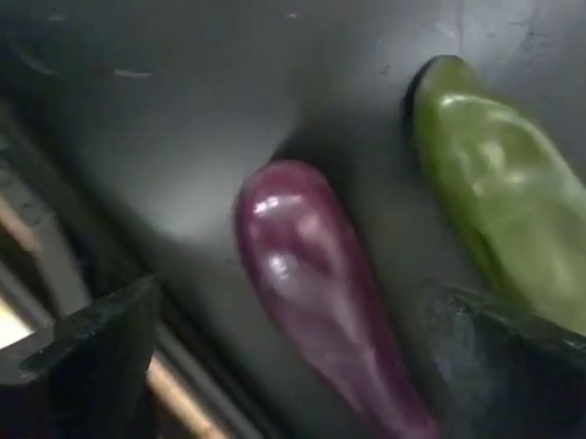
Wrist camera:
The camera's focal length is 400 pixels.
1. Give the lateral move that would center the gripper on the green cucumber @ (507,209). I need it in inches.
2.5 right
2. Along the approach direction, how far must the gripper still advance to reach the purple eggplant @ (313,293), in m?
0.023
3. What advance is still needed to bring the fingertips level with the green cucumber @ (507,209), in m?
0.014
